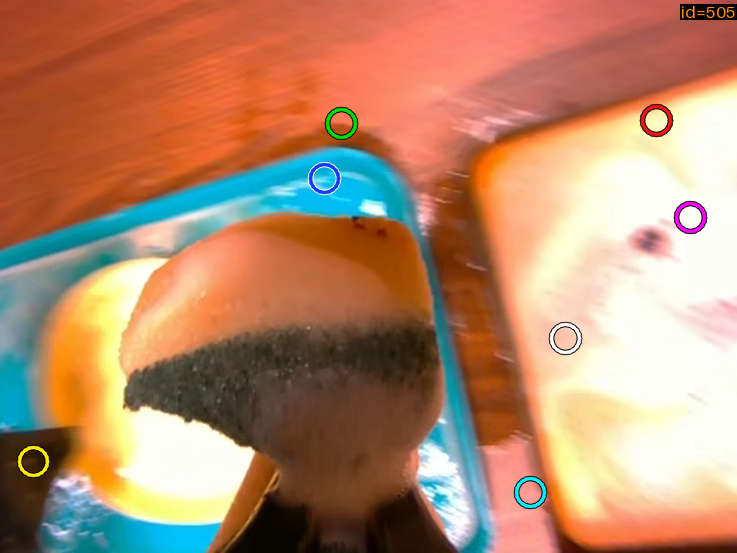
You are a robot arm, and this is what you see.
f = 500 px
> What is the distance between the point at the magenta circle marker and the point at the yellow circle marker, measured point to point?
~0.402 m
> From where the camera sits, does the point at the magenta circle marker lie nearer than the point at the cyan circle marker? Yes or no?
yes
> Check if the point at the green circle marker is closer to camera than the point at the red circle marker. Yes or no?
no
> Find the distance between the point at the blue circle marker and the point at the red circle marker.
~0.185 m
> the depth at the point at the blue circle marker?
~0.314 m
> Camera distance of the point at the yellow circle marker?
~0.291 m
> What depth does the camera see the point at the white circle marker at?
~0.297 m
